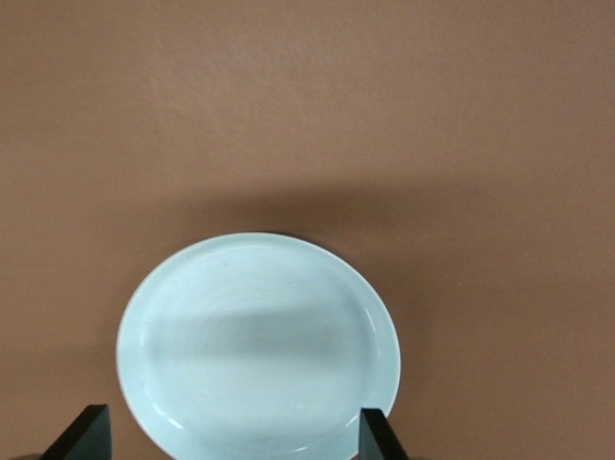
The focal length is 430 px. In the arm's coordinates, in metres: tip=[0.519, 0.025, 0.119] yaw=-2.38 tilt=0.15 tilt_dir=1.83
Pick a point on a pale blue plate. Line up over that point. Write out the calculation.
Pale blue plate: pixel (259, 355)
Where the gripper would land: (262, 309)
Error right in the picture ≈ -0.003 m
Error up in the picture ≈ -0.033 m
Picture right, in the arm's axes = (cos(yaw), sin(yaw)) = (cos(-2.38), sin(-2.38)) = (-0.724, -0.690)
Picture up, in the arm's axes = (-sin(yaw), cos(yaw)) = (0.690, -0.724)
Move = error right × picture right + error up × picture up = -0.003 × (-0.724, -0.690) + (-0.033) × (0.690, -0.724) = (-0.021, 0.026) m
Target = tip + move = (0.519, 0.025) + (-0.021, 0.026) = (0.498, 0.051) m
Distance to move = √((-0.021)² + 0.026²) = 0.033 m
Already lined up (within 0.02 m)? 0.033 ≥ 0.02, so no
